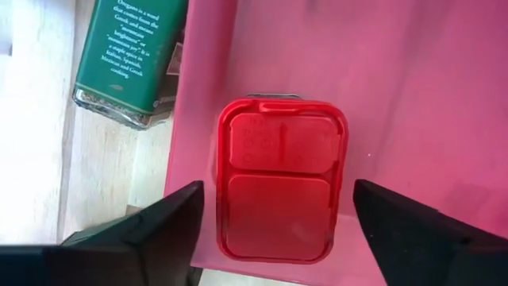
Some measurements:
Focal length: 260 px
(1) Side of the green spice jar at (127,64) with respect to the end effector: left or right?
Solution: That's left.
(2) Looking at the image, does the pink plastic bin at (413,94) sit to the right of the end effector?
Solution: Yes.
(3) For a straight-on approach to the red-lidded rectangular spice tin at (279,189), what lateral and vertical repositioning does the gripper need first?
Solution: Roughly 1 mm to the left and 7 mm up.
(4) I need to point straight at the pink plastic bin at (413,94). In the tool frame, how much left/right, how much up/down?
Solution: The sideways and vertical offset from the gripper's axis to the pink plastic bin at (413,94) is 93 mm to the right and 29 mm up.
